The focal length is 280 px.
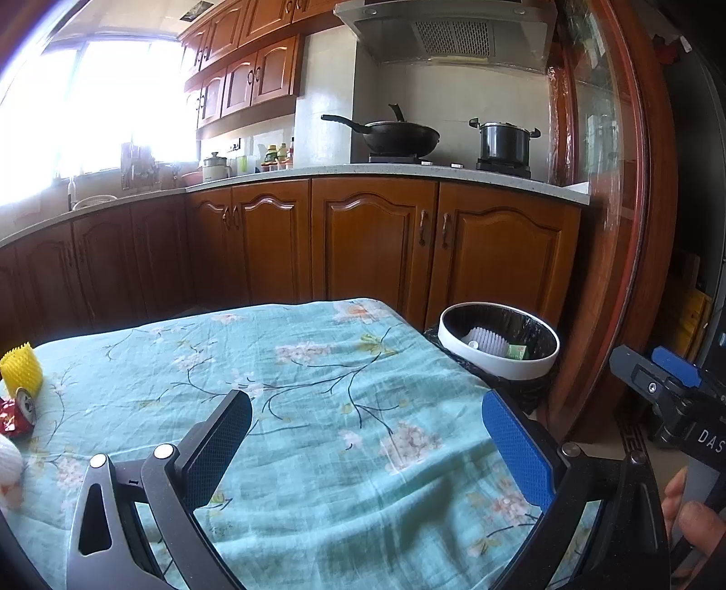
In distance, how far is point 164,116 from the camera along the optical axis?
1.265 meters

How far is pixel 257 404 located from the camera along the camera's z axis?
0.275m

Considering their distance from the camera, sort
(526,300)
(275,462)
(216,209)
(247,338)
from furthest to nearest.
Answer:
1. (216,209)
2. (526,300)
3. (247,338)
4. (275,462)

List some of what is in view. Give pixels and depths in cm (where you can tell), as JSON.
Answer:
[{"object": "flowered cloth", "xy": [317, 409], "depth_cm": 27.6}, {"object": "yellow foam net", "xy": [21, 368]}, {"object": "crumpled red wrapper", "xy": [13, 415]}]

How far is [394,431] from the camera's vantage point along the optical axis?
0.252m

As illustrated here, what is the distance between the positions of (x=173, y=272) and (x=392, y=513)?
160.7 centimetres

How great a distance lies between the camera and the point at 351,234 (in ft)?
3.106

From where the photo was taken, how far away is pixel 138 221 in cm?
101.4

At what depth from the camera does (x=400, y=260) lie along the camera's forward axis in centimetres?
91.2

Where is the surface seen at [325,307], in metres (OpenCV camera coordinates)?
(-0.077, -0.006, 0.503)

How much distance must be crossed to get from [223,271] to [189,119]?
132.5 centimetres

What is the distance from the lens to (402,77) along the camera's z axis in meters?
1.092

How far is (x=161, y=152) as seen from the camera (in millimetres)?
1277

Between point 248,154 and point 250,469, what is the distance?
78.98 inches

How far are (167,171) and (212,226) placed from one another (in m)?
0.729

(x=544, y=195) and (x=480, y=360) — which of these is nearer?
(x=480, y=360)

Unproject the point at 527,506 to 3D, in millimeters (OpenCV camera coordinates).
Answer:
(131, 160, 160)

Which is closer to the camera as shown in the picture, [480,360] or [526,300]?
[480,360]
